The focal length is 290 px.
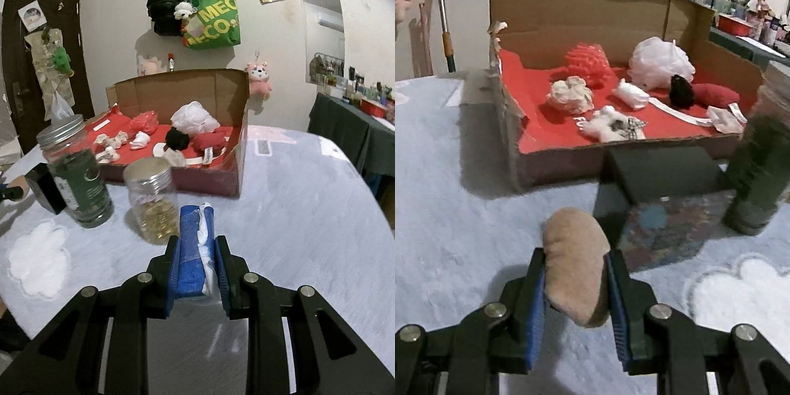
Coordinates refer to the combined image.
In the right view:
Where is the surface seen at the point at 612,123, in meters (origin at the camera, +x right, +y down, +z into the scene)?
(0.020, -0.071, 0.272)

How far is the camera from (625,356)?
71 millimetres

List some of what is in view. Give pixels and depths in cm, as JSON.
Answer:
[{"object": "cardboard box", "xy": [600, 10], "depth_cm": 36.0}, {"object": "tan pouch", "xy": [576, 265], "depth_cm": 10.2}]

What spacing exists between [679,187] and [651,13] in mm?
384

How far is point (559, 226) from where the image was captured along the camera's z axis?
0.12m

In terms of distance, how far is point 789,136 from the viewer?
0.497ft

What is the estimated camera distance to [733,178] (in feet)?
0.66

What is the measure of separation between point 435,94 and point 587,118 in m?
0.20

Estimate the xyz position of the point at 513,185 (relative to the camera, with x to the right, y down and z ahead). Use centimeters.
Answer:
(-6.0, -0.9, 21.2)

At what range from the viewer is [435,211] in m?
0.18

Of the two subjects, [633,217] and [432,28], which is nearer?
[633,217]

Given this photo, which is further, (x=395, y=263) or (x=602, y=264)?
(x=395, y=263)

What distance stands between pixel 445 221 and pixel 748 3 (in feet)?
5.83

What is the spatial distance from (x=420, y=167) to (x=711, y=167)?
22.3cm

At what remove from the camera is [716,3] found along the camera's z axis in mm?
1051

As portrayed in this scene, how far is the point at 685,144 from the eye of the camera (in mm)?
221

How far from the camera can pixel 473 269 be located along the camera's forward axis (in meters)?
0.16

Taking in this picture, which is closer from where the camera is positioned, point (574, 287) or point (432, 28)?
point (574, 287)
